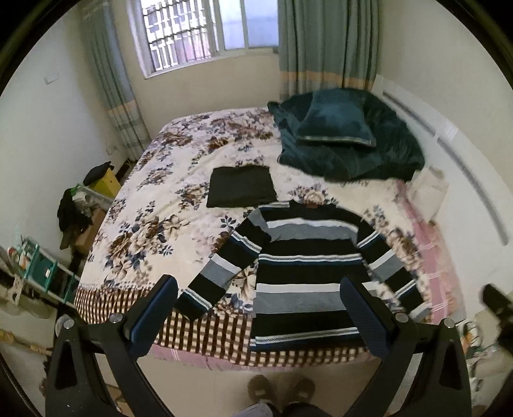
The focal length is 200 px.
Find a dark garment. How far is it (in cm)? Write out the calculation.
Pixel: (246, 186)
Edge pixels: (209, 188), (272, 184)
Span in the image = sqrt((272 - 209)^2 + (188 - 184)^2) = 63 px
True span: about 28.1 cm
Depth = focal length * true span / span in the image = 200 * 28.1 / 63 = 89.2 cm
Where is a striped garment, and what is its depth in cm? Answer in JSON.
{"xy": [305, 248], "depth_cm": 68.3}
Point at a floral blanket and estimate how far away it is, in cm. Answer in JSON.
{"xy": [159, 227], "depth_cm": 76.8}
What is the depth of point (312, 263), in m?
0.644
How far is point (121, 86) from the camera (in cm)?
123.0
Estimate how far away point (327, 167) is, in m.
0.834
